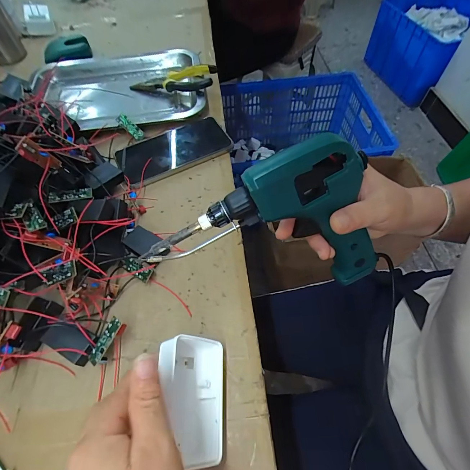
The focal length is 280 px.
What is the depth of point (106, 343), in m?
0.26
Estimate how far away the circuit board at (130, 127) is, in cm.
42.5
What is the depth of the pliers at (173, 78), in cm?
48.7
